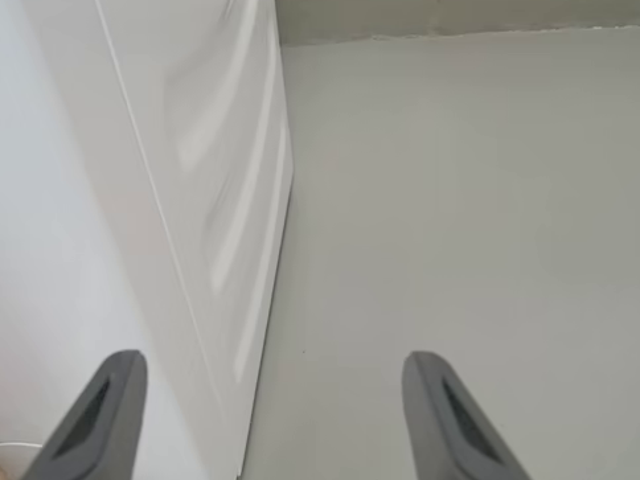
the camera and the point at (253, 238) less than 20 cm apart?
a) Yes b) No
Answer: b
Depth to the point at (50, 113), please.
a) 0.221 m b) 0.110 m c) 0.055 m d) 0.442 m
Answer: a
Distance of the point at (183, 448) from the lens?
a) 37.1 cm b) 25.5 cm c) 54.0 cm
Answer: a
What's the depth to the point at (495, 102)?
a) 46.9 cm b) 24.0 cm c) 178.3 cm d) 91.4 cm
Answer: d
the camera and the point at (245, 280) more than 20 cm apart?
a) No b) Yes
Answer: b
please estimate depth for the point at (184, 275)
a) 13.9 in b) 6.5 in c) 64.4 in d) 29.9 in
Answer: a
